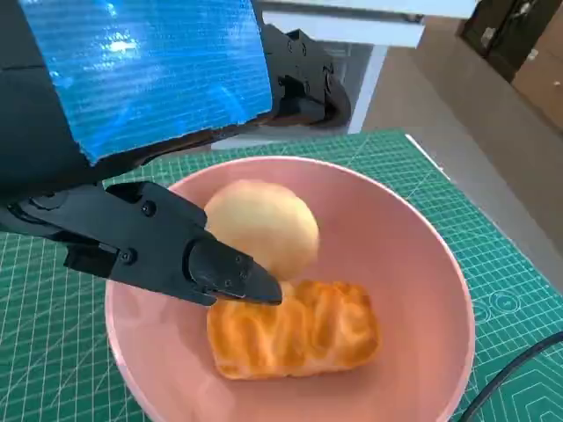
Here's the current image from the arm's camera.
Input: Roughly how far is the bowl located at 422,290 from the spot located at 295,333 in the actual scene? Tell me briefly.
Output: approx 8.6 centimeters
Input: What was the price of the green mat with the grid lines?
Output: The price of the green mat cannot be determined from the photo.
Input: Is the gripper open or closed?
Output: It appears to be open.
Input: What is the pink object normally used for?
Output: It is a bowl, which is normally used for holding or serving food.
